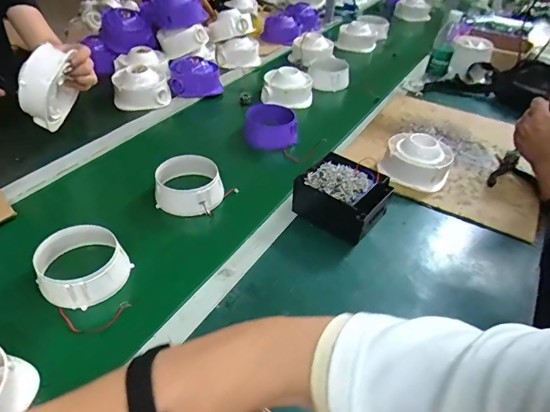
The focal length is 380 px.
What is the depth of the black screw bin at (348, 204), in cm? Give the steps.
Edge pixels: (299, 175), (381, 217)
Real span ≈ 16.5 cm
Span in the image = √((381 - 299)² + (217 - 175)²) = 92 px
Distance = focal length × real span / span in the image = 380 × 16.5 / 92 = 68.2 cm
